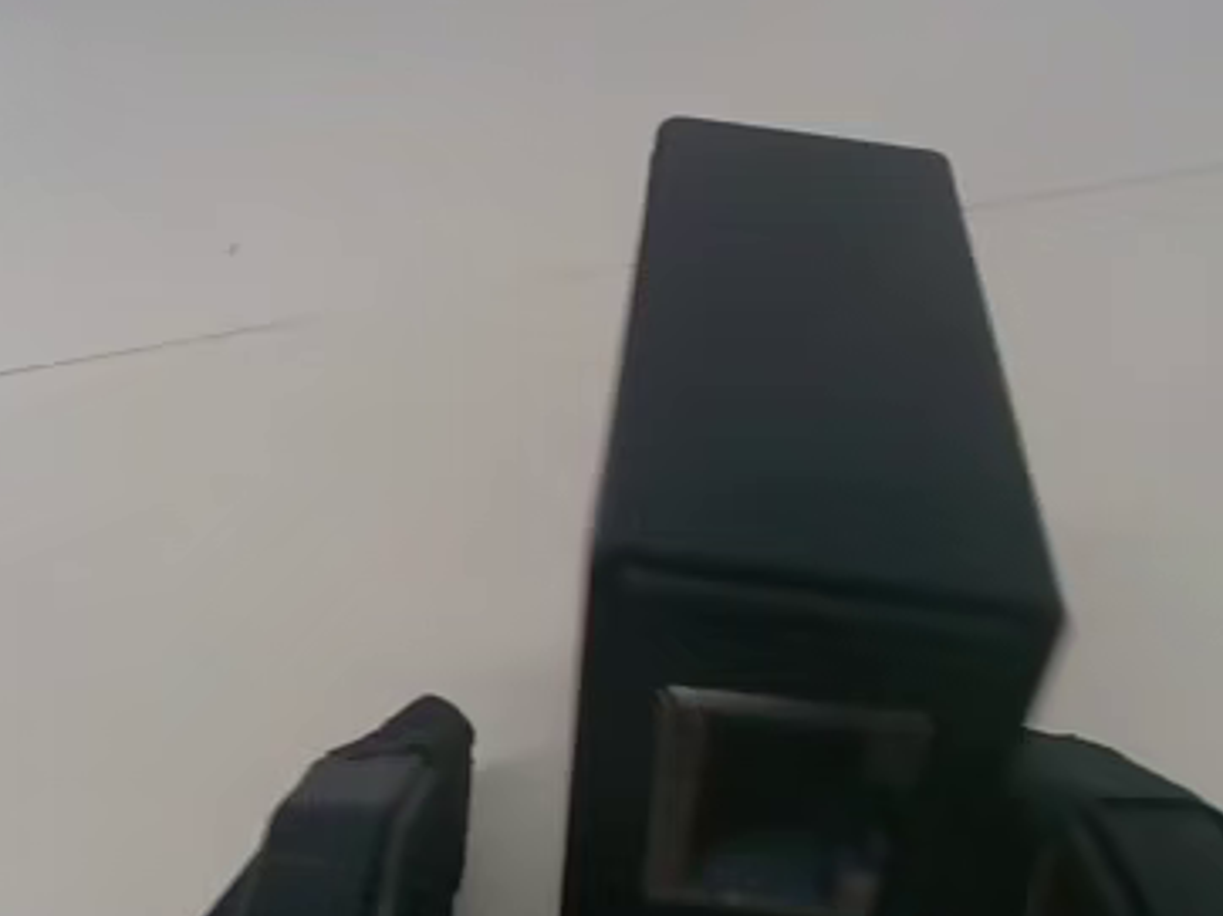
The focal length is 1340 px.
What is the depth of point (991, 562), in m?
0.065
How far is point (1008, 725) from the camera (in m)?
0.065
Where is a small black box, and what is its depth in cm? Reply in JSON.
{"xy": [799, 741], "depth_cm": 6.7}
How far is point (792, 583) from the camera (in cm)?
6.4
